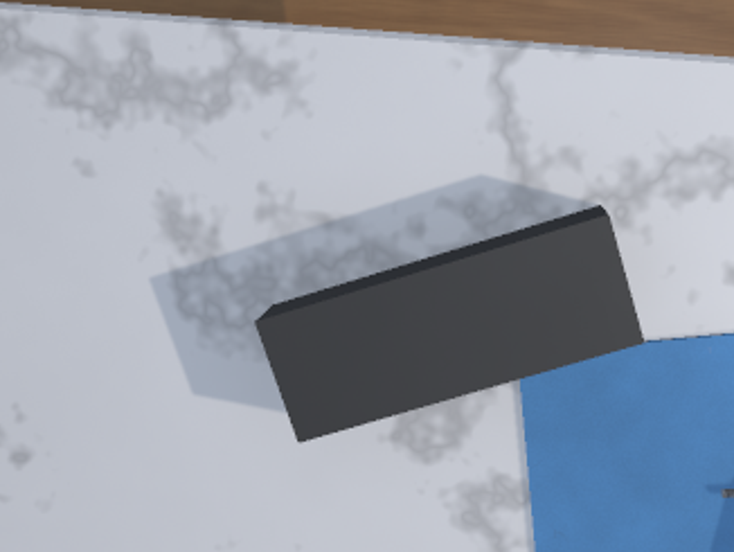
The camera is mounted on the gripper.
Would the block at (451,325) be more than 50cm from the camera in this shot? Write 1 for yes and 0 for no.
0
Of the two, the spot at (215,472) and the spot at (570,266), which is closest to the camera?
the spot at (570,266)
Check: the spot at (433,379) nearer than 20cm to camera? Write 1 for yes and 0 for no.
0
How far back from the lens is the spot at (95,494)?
36.1cm
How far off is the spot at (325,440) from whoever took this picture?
34.9cm
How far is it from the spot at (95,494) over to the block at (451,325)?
13.9cm
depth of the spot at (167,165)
34.0cm
